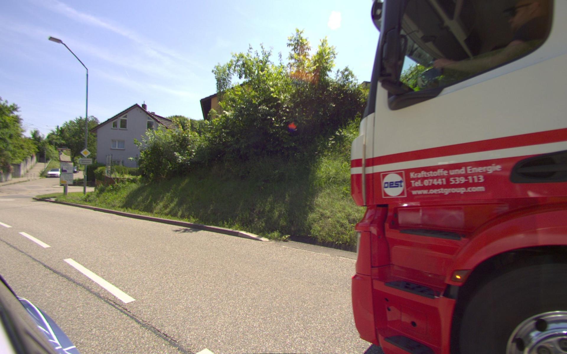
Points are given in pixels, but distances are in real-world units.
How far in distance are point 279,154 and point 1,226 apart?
9.18 metres

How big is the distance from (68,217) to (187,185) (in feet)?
14.5

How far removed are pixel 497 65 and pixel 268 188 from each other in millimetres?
8324

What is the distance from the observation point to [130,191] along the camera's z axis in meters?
15.2

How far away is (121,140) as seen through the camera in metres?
41.9

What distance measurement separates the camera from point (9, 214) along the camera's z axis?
12491 millimetres

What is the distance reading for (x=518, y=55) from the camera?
1.65 meters

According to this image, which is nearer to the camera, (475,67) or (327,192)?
(475,67)

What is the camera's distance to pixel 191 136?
14550 millimetres

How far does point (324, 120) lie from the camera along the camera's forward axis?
11.4 metres

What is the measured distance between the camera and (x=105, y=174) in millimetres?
20762

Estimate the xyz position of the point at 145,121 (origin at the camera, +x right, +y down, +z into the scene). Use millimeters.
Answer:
(-19319, -7697, 42443)

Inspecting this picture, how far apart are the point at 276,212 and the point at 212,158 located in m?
6.26

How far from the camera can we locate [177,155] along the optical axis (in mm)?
14738

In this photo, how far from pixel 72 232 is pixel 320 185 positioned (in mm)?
6970

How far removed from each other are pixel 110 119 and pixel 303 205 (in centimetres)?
4198

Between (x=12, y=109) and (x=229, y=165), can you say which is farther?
(x=12, y=109)

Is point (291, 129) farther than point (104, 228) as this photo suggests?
Yes

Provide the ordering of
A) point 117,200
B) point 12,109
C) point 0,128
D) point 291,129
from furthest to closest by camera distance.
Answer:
1. point 12,109
2. point 0,128
3. point 117,200
4. point 291,129

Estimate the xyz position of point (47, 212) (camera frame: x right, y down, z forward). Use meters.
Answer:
(-10.02, 1.53, 12.73)

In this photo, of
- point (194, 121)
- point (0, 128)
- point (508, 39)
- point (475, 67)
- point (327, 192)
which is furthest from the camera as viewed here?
point (0, 128)

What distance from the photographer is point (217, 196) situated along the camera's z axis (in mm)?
10902

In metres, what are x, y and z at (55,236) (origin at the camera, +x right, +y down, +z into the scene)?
(-5.73, 1.50, 7.54)
